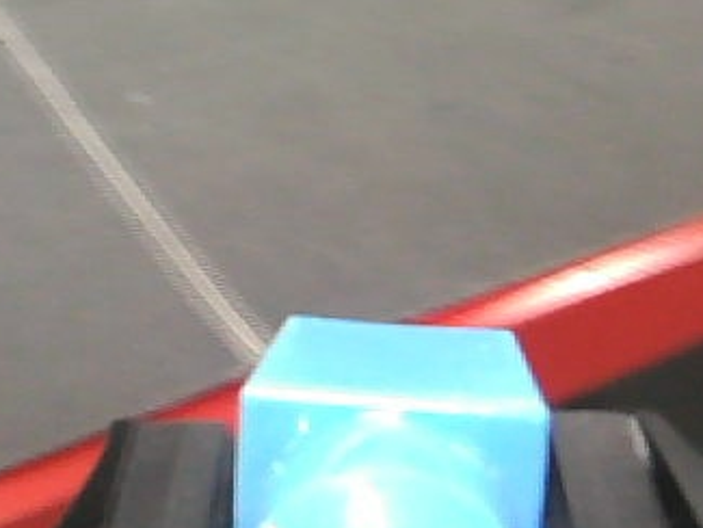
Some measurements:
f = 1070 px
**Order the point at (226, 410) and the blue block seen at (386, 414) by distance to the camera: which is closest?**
The blue block seen at (386, 414)

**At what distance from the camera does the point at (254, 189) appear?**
896 millimetres

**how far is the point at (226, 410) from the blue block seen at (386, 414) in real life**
568 millimetres

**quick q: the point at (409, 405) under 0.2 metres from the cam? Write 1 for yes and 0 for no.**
1

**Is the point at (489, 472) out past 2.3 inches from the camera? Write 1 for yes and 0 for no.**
1

